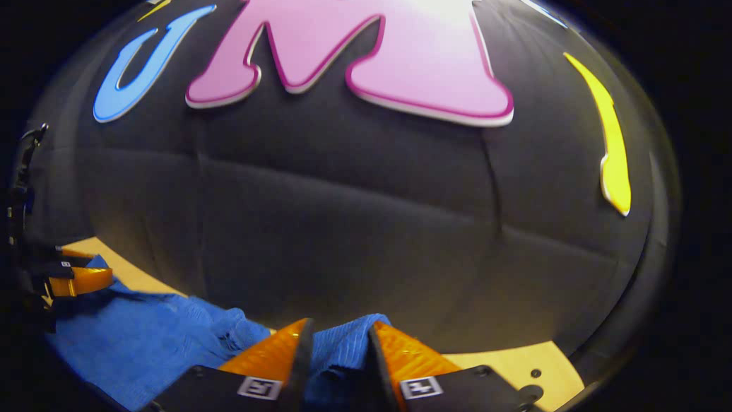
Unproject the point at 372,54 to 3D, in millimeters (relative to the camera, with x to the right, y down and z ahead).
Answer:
(12, -161, 167)

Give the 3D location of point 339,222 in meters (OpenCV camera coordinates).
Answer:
(-0.024, 0.017, 0.209)

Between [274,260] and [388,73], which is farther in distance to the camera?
[274,260]

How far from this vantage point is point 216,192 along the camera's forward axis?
21.6 cm

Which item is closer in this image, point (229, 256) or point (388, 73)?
point (388, 73)

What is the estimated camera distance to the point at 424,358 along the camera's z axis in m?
0.084

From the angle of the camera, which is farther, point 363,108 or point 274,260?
point 274,260

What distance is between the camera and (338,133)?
190mm

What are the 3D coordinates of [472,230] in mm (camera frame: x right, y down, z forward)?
(101, 24, 196)

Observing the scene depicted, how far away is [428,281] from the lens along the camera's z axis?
0.212m

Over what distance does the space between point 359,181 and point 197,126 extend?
210 millimetres

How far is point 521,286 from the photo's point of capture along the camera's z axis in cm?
20.1

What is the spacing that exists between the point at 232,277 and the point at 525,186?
35.6 centimetres

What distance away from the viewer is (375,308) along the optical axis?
0.227 m

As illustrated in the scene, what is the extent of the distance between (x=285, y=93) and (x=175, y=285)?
0.387 metres

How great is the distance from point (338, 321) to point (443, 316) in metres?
0.126

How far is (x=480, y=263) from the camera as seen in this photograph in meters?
0.201

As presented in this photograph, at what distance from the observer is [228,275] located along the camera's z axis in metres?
0.242

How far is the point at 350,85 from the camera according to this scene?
17.7 cm

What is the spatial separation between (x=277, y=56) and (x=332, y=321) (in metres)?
0.348

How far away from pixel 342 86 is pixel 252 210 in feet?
0.548
